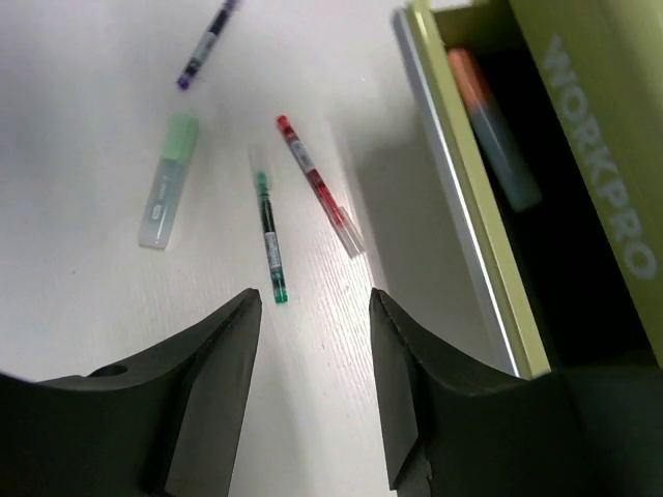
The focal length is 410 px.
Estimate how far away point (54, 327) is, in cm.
31.7
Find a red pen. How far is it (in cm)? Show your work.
Pixel: (350, 238)
Edges: (280, 116), (359, 253)
Span in the image = √((359 − 280)² + (253 − 116)²) = 158 px
Actual span ≈ 14.1 cm
Depth = focal length × actual span ÷ span in the image = 410 × 14.1 ÷ 158 = 36.6 cm
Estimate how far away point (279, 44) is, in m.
0.382
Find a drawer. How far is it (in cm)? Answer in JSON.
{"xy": [557, 308], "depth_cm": 26.1}
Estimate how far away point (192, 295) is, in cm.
32.9
